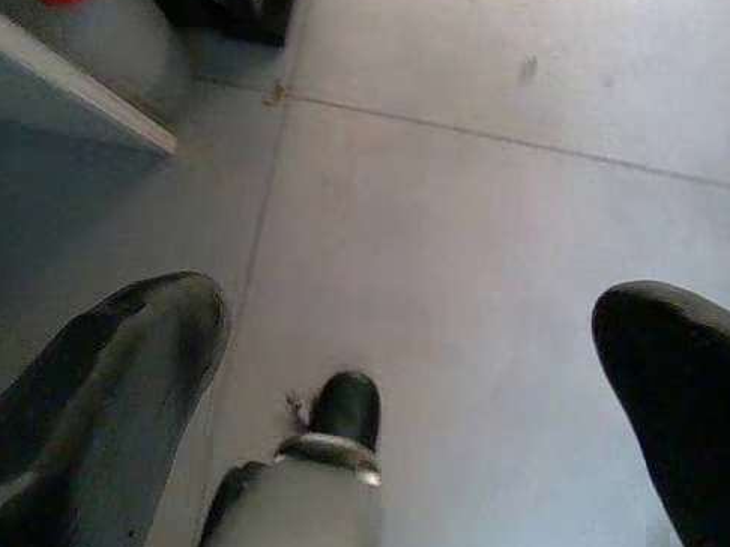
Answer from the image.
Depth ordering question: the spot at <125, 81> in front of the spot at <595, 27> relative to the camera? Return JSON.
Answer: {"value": true}
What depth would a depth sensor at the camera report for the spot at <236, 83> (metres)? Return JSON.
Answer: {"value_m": 0.622}
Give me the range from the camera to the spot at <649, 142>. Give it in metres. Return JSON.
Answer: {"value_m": 0.617}
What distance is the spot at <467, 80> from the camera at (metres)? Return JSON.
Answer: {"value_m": 0.615}
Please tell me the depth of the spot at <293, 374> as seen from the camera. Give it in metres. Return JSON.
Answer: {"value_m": 0.622}
